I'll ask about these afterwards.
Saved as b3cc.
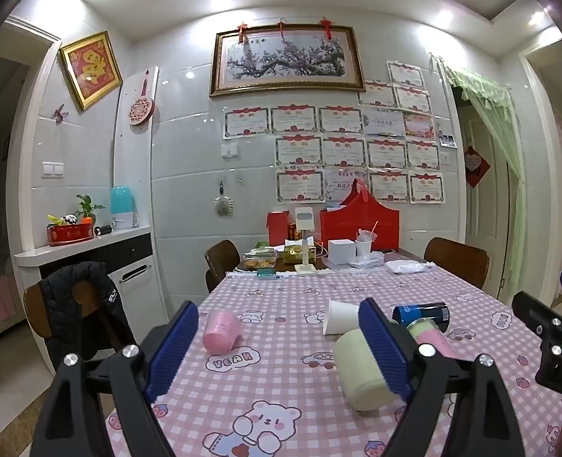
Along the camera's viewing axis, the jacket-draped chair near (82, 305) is 0.622 meters out.
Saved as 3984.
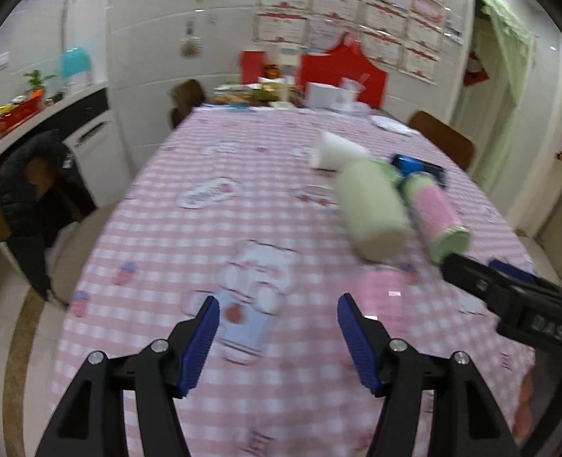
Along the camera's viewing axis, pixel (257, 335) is 0.184 meters out.
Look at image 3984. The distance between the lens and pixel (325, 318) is 0.202 meters.
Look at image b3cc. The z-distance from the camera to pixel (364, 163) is 1.284 meters.
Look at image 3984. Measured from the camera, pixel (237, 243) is 0.258 meters away.
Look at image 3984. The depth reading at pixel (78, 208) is 0.679 meters.
